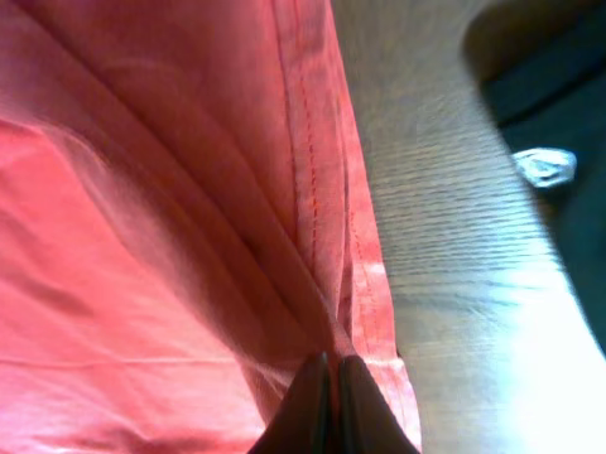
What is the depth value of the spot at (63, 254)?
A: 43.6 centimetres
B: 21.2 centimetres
B
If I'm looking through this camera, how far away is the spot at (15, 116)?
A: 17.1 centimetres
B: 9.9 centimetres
A
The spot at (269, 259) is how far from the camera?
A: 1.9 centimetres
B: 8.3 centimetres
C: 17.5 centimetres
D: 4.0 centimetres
C
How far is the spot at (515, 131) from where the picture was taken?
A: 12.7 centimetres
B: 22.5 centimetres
A
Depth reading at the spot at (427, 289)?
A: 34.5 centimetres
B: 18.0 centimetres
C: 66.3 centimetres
B
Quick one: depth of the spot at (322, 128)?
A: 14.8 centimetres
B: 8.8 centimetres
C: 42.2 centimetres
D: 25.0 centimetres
A
